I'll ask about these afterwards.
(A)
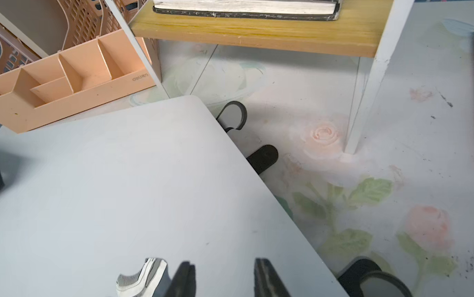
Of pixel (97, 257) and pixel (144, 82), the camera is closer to pixel (97, 257).
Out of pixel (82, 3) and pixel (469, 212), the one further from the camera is pixel (82, 3).
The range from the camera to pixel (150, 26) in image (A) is 27.5 centimeters.
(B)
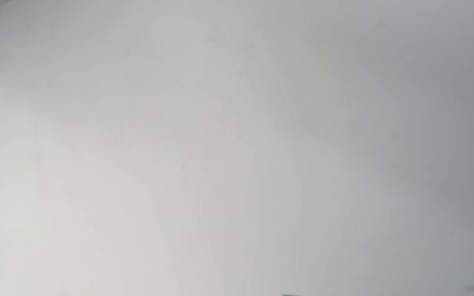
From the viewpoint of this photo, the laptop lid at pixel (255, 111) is 12.5 centimeters away.
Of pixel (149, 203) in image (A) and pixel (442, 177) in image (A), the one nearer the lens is pixel (149, 203) in image (A).
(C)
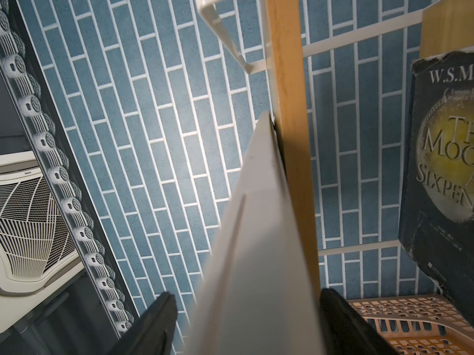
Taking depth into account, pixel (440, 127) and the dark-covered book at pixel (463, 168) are 4.4 centimeters apart.
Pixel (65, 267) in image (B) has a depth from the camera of 11.2 centimeters.
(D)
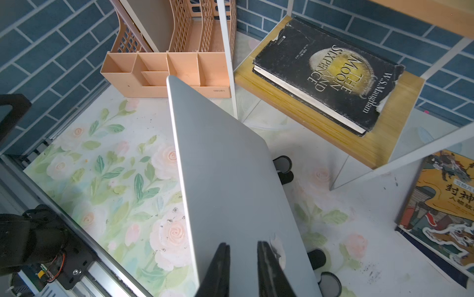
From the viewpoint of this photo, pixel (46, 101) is 47.9 centimeters away.
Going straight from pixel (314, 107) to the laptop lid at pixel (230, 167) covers 20.5 centimeters.
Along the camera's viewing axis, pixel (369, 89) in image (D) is 27.4 centimeters out.
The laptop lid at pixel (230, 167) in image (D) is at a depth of 14.9 centimeters.
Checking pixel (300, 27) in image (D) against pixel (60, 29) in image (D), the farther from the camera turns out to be pixel (60, 29) in image (D).
